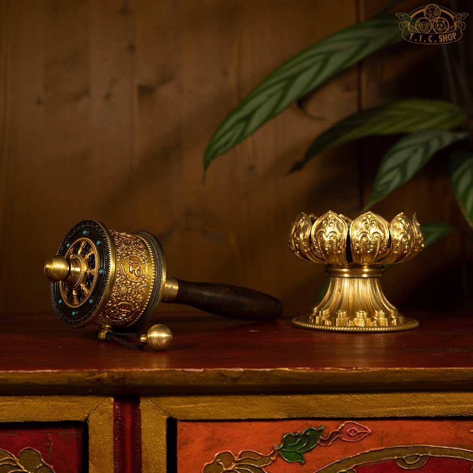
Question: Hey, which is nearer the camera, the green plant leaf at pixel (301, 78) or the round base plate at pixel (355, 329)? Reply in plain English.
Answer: The nearer one is the round base plate.

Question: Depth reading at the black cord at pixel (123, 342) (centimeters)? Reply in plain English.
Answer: About 55.6 centimeters from the camera.

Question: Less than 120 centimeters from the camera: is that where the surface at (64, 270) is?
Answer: Yep.

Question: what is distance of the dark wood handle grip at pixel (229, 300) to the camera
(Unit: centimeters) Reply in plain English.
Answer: It's roughly 61.1 centimeters from the lens.

